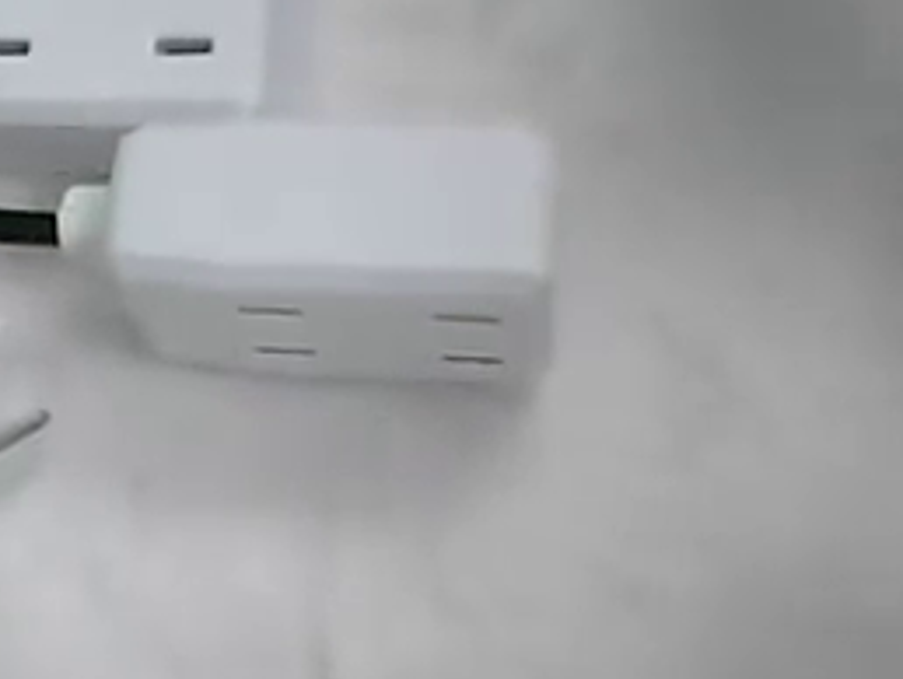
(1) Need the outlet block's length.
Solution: A ruler laid along the outlet block would read about 1.8 inches.
